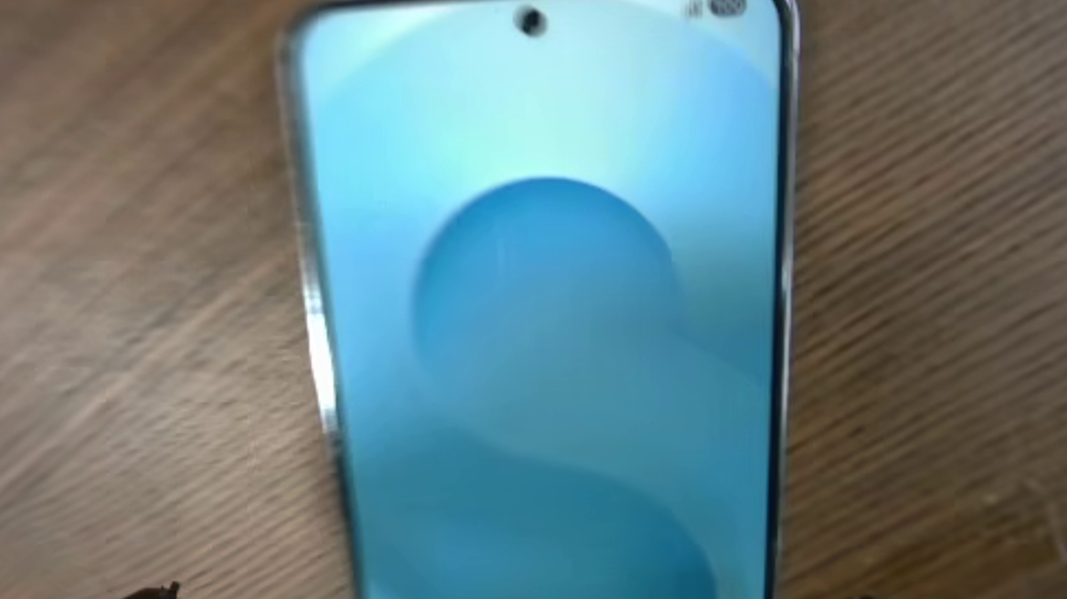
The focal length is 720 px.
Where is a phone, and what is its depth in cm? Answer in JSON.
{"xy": [542, 129], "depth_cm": 9.9}
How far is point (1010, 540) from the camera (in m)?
0.12
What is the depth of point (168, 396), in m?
0.12
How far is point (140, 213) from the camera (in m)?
0.11
